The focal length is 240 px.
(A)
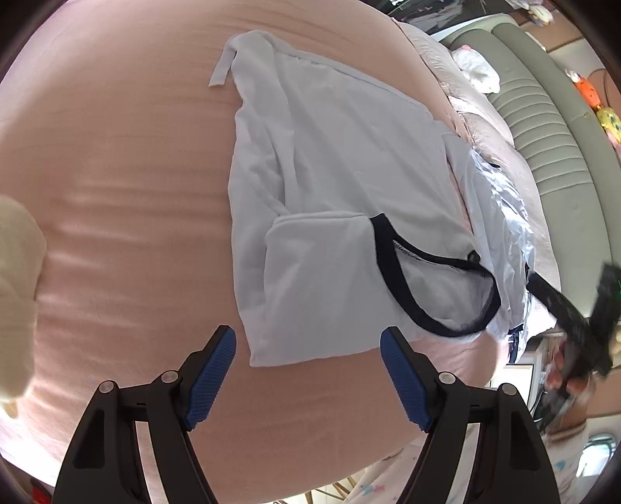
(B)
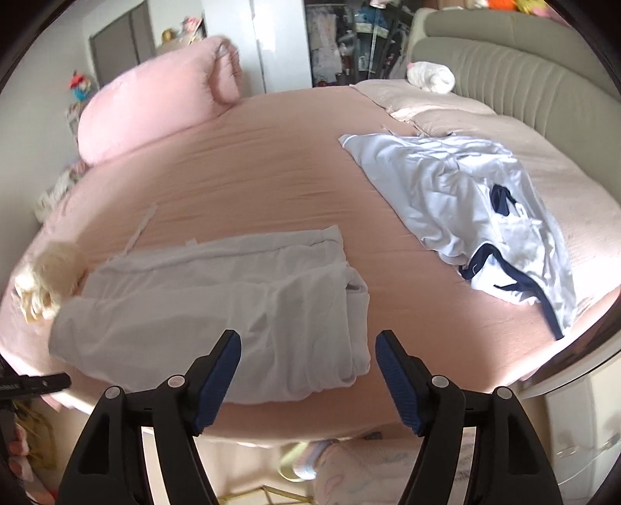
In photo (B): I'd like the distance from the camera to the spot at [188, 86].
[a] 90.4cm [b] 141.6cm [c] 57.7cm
[c] 57.7cm
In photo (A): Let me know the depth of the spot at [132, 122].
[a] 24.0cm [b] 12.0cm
[b] 12.0cm
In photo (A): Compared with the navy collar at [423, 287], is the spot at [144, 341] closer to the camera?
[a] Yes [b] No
[a] Yes
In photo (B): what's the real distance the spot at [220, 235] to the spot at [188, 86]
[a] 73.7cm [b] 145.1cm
[a] 73.7cm
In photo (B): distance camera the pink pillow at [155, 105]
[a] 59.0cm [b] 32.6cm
[a] 59.0cm
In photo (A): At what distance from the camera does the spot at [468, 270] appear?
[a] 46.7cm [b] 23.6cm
[b] 23.6cm
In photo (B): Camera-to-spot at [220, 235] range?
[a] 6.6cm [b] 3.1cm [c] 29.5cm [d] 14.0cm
[c] 29.5cm
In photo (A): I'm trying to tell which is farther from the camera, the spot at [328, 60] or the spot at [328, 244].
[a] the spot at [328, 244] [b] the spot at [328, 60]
[b] the spot at [328, 60]
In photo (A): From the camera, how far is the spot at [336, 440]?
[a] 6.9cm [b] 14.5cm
[b] 14.5cm
